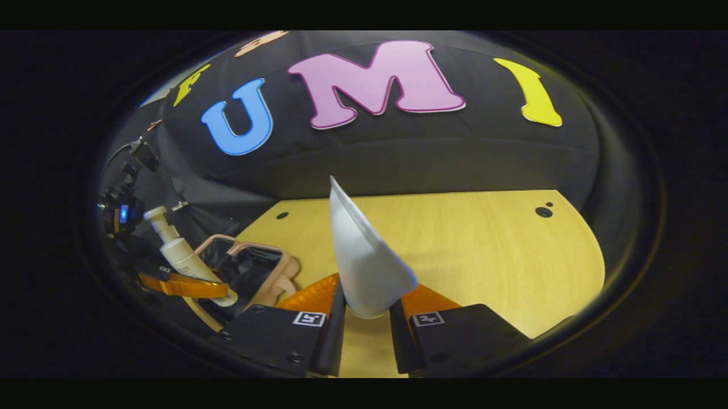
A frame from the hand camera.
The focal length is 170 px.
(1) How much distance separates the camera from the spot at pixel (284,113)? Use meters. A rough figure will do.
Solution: 0.33
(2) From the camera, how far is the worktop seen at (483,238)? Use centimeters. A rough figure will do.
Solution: 30
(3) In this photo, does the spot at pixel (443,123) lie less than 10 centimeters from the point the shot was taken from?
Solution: no
